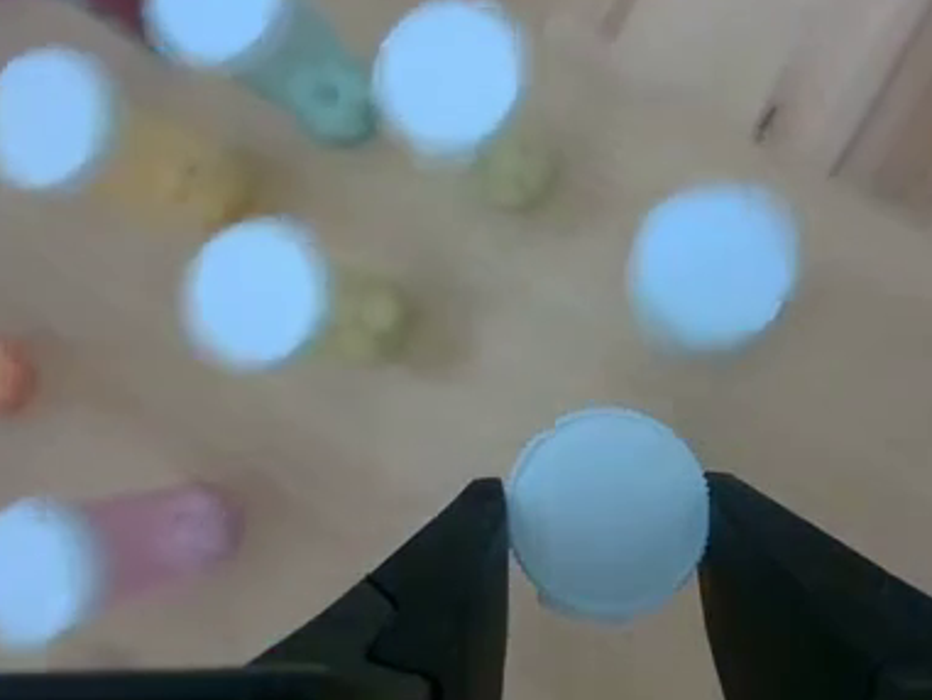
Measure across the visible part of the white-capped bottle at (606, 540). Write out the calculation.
Physical size ~ 2.7 cm
Endpoints: (606, 407), (606, 620)
Size in the image = 620 - 407 = 213 px
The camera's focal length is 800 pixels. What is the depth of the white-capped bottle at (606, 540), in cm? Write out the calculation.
Depth = focal length * physical size / size in the image = 800 * 2.7 / 213 = 10.1 cm
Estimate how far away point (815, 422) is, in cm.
18.3
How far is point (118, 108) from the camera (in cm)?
14.9
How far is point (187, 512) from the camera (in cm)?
19.0
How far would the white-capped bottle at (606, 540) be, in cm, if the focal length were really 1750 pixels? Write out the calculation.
Depth = focal length * physical size / size in the image = 1750 * 2.7 / 213 = 22.2 cm
